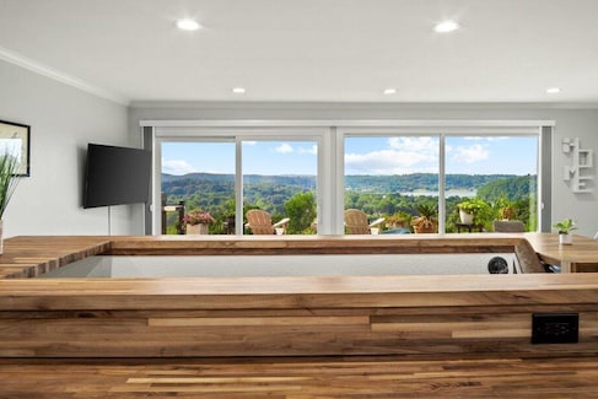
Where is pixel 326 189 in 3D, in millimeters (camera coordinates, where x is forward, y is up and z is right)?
(6241, 140, 378)

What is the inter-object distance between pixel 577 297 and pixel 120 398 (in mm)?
1135

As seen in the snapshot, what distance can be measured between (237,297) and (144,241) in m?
1.01

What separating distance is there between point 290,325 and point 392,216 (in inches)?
213

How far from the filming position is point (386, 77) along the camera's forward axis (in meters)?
4.49

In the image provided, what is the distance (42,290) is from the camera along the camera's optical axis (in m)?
1.21

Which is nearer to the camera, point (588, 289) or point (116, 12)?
point (588, 289)

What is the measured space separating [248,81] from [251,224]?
85.5 inches

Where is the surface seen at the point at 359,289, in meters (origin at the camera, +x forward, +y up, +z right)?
(1.21, -0.24, 0.16)

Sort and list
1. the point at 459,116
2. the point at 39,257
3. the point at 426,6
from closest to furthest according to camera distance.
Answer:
the point at 39,257
the point at 426,6
the point at 459,116

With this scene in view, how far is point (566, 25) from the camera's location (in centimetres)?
285

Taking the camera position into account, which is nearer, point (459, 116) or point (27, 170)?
point (27, 170)

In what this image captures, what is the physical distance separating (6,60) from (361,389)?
3.95 metres

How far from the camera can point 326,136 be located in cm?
621

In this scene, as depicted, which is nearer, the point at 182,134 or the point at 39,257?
the point at 39,257

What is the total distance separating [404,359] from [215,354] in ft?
1.60

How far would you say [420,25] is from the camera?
2.86 meters

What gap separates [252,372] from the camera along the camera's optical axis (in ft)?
3.62

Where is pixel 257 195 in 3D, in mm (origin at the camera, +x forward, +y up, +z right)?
(6323, 56, -579)

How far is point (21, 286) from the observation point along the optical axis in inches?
49.5

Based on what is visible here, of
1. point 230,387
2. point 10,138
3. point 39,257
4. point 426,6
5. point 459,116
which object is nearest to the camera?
point 230,387

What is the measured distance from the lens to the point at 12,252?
1.89 metres

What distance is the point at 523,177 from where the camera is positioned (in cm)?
631
